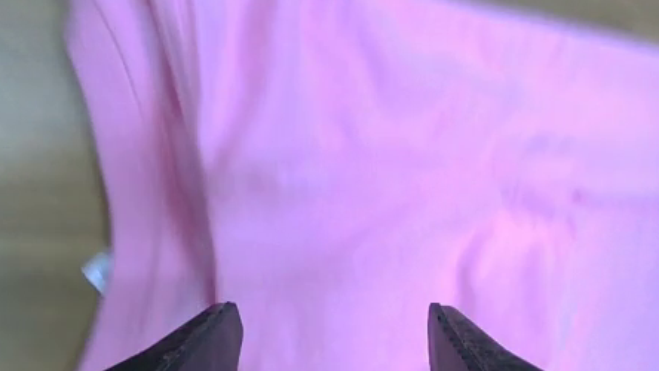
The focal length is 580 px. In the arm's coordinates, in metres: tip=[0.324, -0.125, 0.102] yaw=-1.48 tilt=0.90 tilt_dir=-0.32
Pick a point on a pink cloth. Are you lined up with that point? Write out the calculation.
Pink cloth: pixel (340, 147)
Spot straight below the gripper: (246, 278)
Offset right in the picture ≈ 0.039 m
Offset up in the picture ≈ 0.050 m
Picture right, in the arm's axes = (cos(yaw), sin(yaw)) = (cos(-1.48), sin(-1.48)) = (0.091, -0.996)
Picture up, in the arm's axes = (-sin(yaw), cos(yaw)) = (0.996, 0.091)
Move = offset right × picture right + offset up × picture up = 0.039 × (0.091, -0.996) + 0.050 × (0.996, 0.091) = (0.053, -0.034) m
Goal = tip + move = (0.324, -0.125) + (0.053, -0.034) = (0.377, -0.159) m
Distance to move = √(0.053² + (-0.034)²) = 0.063 m
Lined up (within 0.02 m)? 0.063 ≥ 0.02, so no
